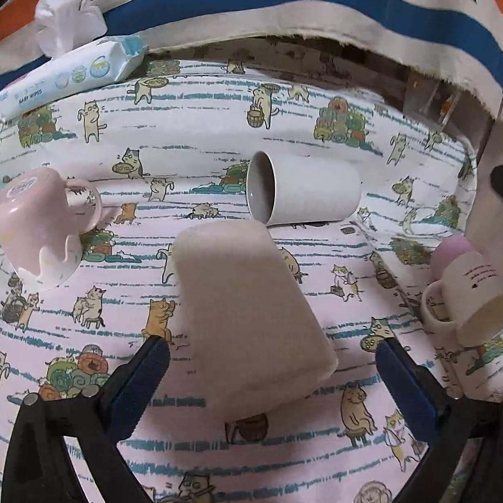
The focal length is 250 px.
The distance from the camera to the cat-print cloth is 25.8cm.
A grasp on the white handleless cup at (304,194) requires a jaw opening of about 7.2cm.
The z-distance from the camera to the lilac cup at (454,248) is 22.0cm.
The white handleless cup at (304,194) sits 23.3cm from the camera.
